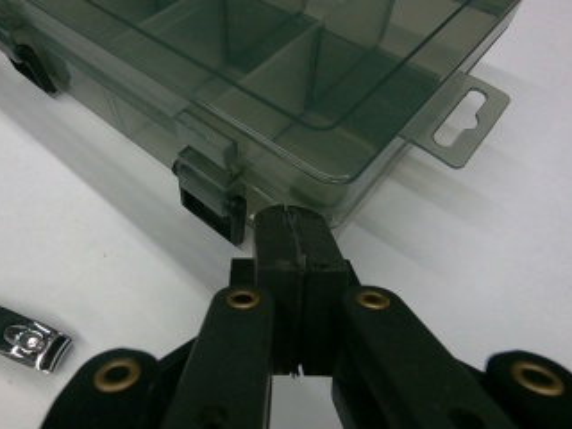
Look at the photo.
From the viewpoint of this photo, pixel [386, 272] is 138 millimeters away.
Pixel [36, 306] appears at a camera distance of 121 millimeters.
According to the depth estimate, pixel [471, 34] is 135 millimeters from the camera.
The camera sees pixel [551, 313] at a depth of 134 millimeters.
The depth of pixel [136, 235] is 138 millimeters.
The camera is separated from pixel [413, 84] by 116 millimeters.
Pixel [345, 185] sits 94 millimeters from the camera.
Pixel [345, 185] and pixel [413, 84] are 44 millimeters apart.
